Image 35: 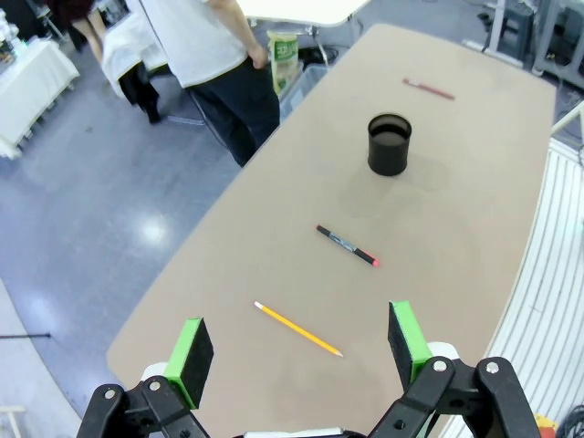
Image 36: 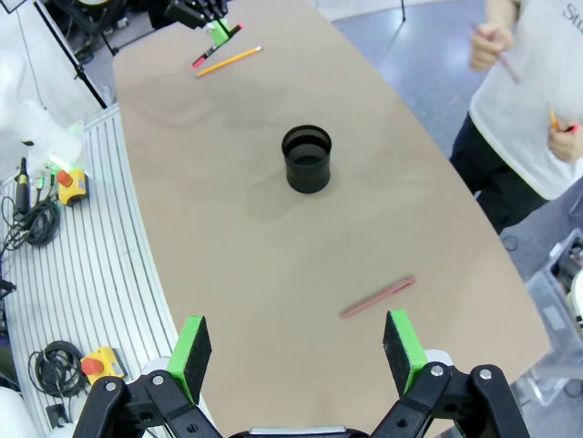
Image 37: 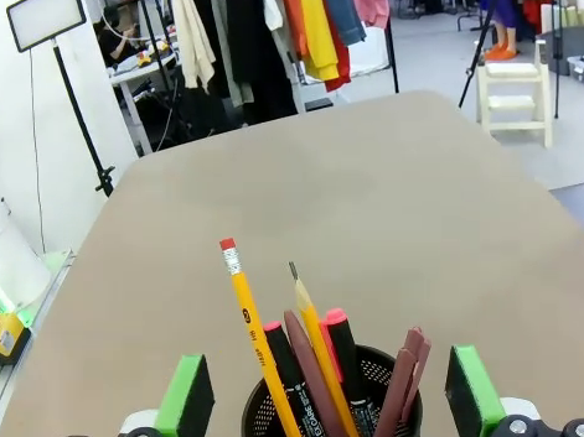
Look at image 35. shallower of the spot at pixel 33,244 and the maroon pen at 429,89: The maroon pen at 429,89
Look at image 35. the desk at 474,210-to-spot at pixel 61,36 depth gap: 347.6 centimetres
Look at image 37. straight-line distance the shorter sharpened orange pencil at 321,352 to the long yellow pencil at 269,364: 2.8 centimetres
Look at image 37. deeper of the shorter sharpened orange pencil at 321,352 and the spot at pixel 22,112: The spot at pixel 22,112
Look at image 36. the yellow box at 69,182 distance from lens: 75.3 centimetres
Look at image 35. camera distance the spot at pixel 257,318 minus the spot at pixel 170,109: -179.1 centimetres
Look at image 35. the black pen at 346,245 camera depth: 59.5 centimetres
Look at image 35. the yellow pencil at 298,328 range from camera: 54.4 centimetres
